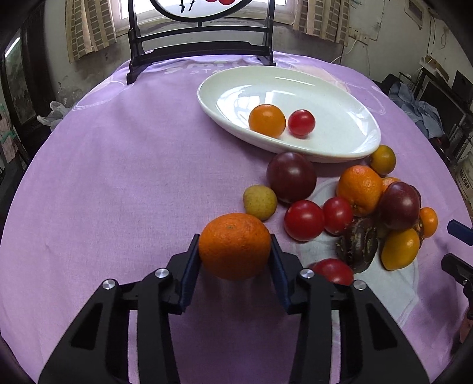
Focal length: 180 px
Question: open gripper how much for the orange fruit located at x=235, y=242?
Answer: 0.042 m

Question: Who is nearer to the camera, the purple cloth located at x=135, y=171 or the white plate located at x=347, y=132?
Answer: The purple cloth

